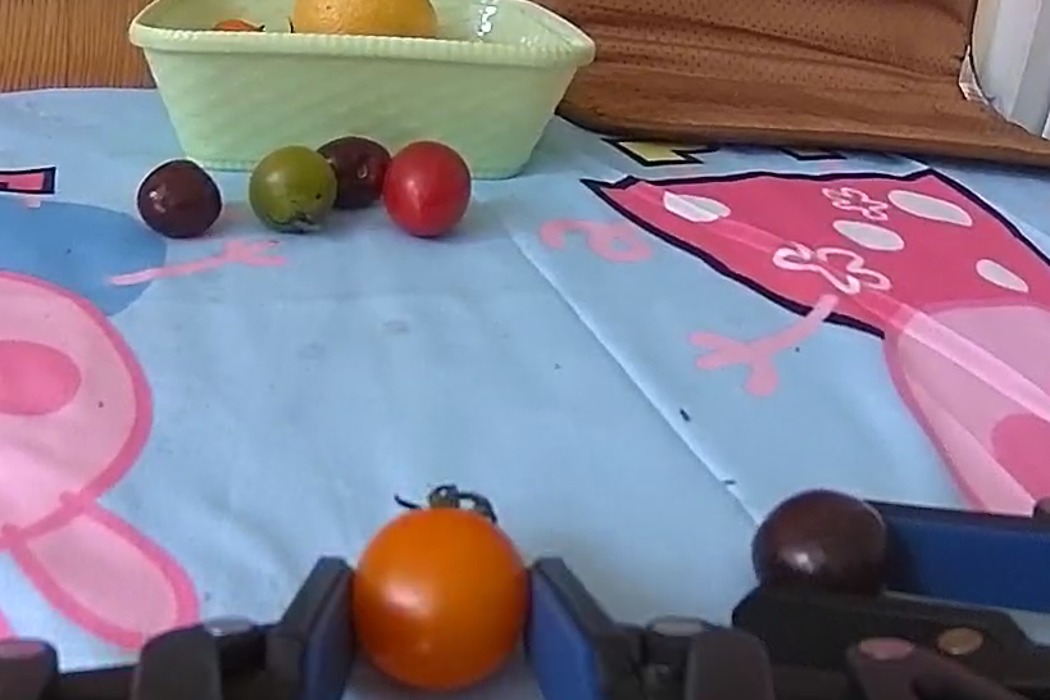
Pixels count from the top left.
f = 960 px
Input: does moving the orange tomato at (x=440, y=590) to the red tomato at (x=426, y=190) mean bringing it closer to the camera or farther from the camera?
Output: farther
Input: Hey, in this wrist-cam shot, is the red tomato at (x=426, y=190) down or up from the orange tomato at (x=440, y=590)?
Output: up
Input: Is a gripper opening of 1.1 cm too small to fit around the red tomato at (x=426, y=190)? Yes or no?
Output: yes
